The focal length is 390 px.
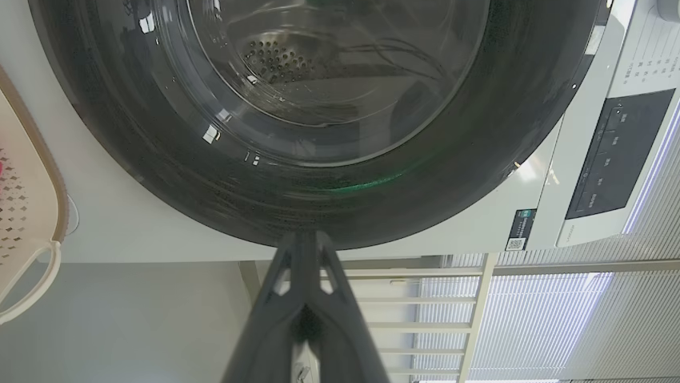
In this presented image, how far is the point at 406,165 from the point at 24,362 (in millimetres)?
659

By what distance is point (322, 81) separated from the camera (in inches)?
17.67

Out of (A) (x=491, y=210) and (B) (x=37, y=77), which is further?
(A) (x=491, y=210)

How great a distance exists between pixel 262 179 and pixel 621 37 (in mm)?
476

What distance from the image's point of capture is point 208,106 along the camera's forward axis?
432 millimetres

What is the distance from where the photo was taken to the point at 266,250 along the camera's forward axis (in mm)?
478

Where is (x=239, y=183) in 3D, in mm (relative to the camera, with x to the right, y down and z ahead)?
(-122, -10, 464)

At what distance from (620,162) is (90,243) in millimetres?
761

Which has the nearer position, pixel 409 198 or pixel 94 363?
pixel 409 198

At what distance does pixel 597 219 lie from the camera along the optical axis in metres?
0.635

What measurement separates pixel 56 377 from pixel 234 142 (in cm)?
56.8

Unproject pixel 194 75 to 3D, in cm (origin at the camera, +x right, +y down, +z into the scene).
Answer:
(-15.9, -12.7, 41.5)

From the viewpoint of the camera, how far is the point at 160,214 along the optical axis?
1.517 feet

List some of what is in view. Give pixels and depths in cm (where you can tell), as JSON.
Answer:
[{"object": "door", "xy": [111, 99]}, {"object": "control panel", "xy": [616, 155], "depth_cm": 58.2}]

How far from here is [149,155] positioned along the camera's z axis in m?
0.412

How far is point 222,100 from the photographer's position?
436 millimetres

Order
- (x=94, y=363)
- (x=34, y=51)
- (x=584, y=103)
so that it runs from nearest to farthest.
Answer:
1. (x=34, y=51)
2. (x=584, y=103)
3. (x=94, y=363)

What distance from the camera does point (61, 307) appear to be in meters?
0.632
